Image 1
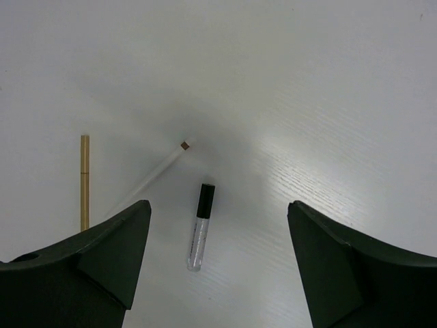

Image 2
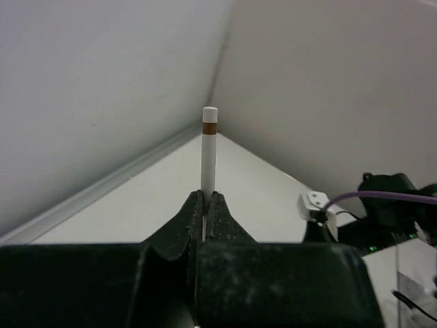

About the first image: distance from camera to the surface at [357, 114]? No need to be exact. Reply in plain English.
About 265 mm.
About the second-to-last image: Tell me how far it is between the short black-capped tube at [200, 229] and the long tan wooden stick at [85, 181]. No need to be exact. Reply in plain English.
133 mm or so.
